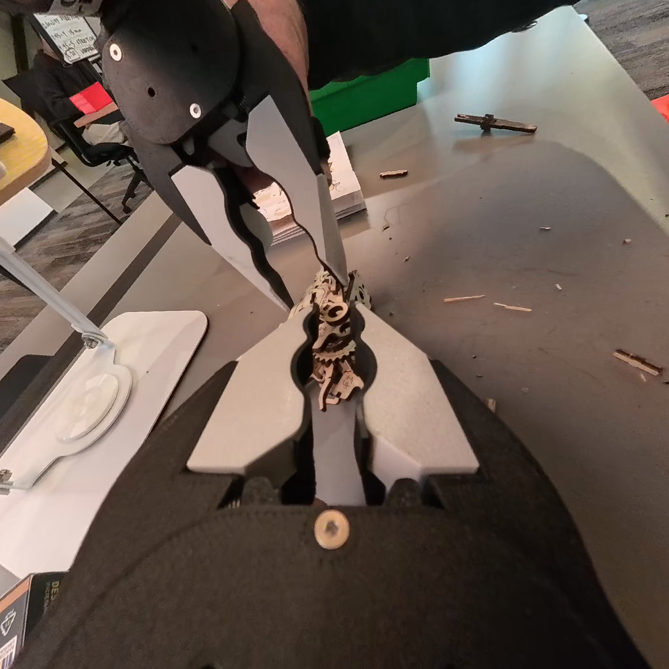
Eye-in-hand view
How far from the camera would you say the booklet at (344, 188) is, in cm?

30.5

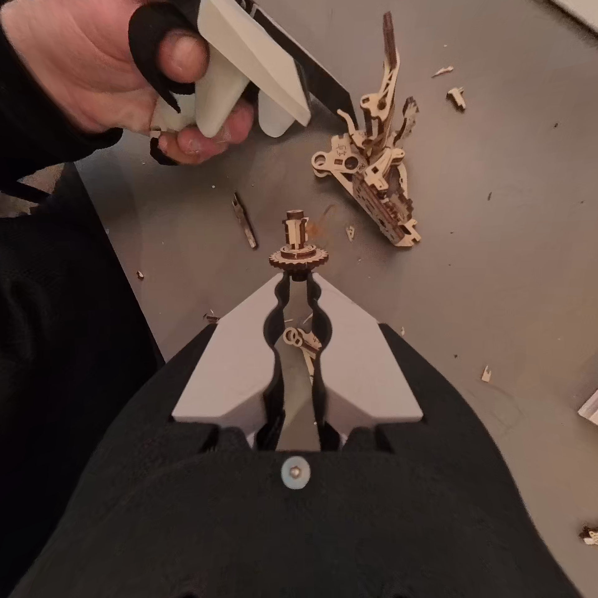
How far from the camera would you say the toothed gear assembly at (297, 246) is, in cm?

14.1

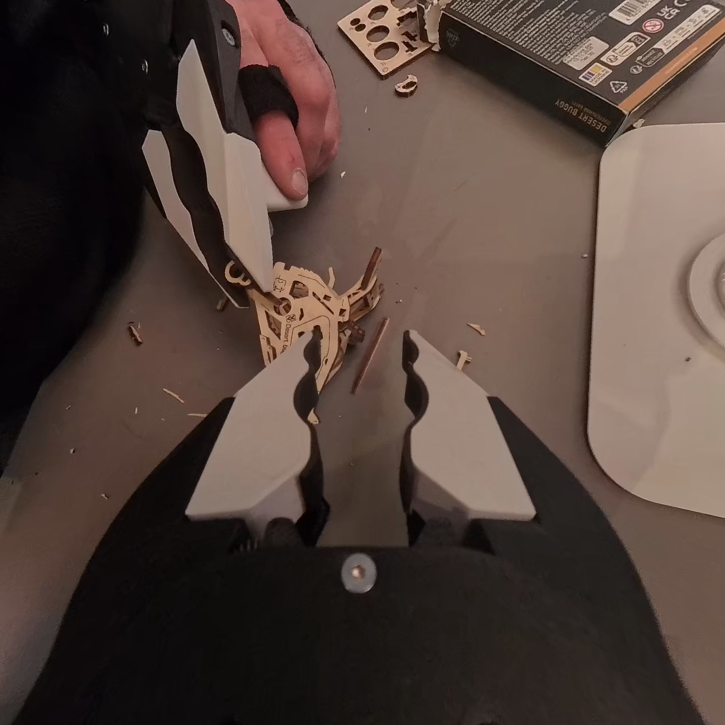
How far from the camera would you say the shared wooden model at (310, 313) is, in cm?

15.7

